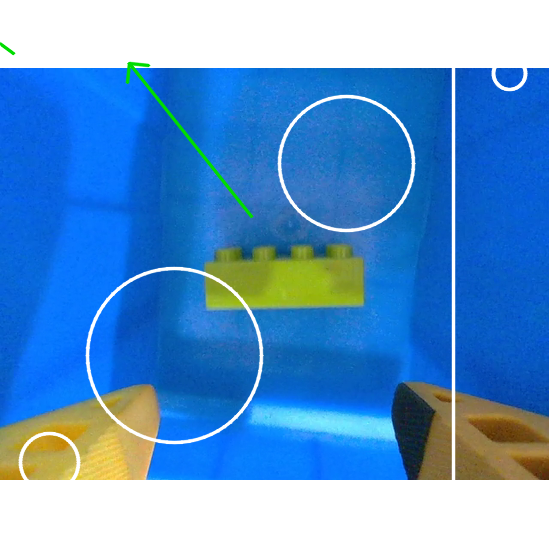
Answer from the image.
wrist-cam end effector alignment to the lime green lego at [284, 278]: Right by 0.4 cm, up by 0.9 cm.
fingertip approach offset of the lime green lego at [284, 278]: 5.7 cm.
